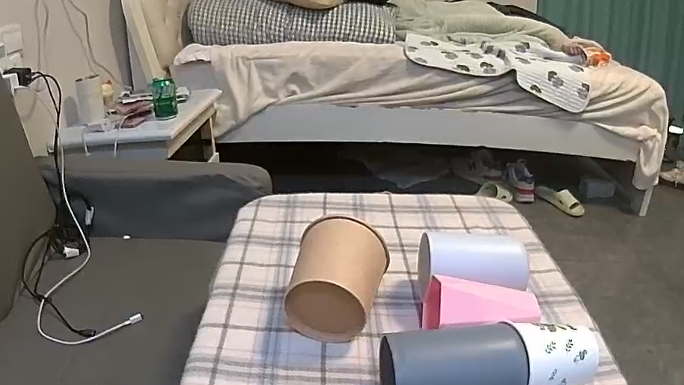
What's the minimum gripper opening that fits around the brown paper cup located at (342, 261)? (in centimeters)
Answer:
7 cm, roughly.
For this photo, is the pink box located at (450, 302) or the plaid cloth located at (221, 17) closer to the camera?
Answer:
The pink box, I think.
